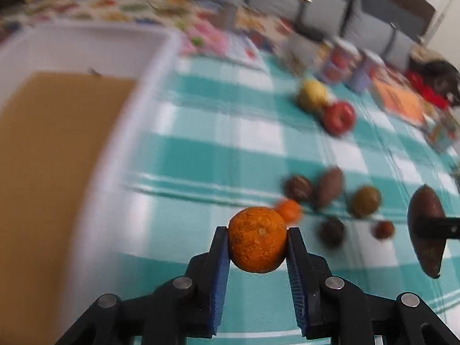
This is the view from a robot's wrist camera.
Operator: Could a parallel gripper set to 0.4in close around the orange at pixel (257,246)?
Robot: No
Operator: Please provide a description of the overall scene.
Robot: A dark gripper holds a round orange object over a table covered with a green and white checked cloth. Various fruit-like items lie on the cloth, and a white-rimmed container with a brown interior stands at the left. Part of another dark gripper holding an elongated brown object is visible at the right edge, and the background contains assorted blurred items.
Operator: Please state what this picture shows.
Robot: The picture shows a robotic gripper holding a round orange object above a table on which several fruit-like items are scattered.
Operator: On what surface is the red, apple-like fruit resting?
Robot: The red, apple-like fruit is resting on a checked tablecloth.
Operator: Tell me which of the checked tablecloth at pixel (218,127) and the orange at pixel (257,246) is more distant from the lens. Use a full sentence.
Robot: Comparing how far the checked tablecloth at pixel (218,127) and the orange at pixel (257,246) are from the camera, the farther is the checked tablecloth.
